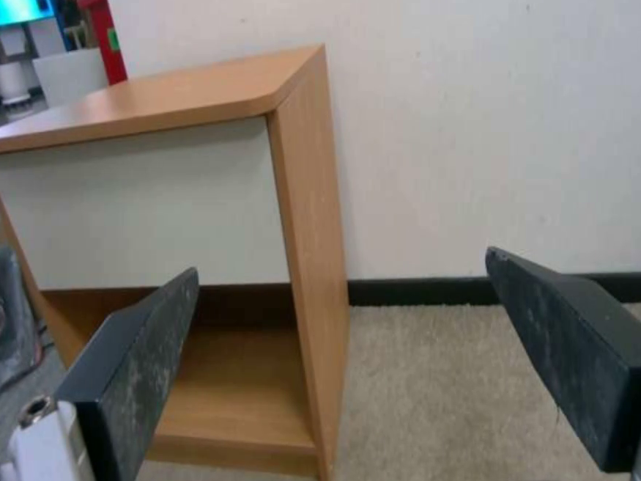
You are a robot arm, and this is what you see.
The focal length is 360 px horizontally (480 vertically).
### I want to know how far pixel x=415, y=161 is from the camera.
70.2cm.

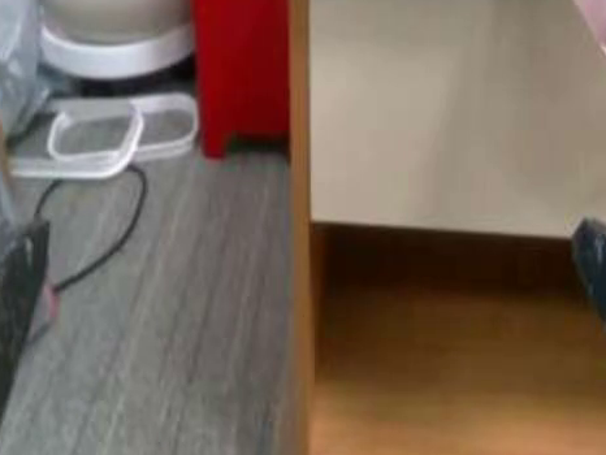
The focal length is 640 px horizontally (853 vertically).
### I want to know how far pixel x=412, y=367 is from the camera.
65.0cm.

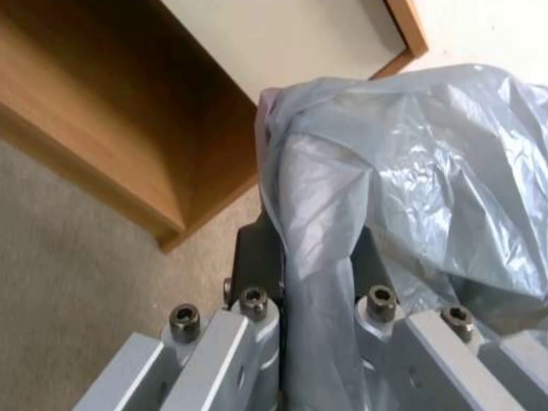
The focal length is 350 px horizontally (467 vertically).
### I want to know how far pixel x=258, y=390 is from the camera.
9.6cm.

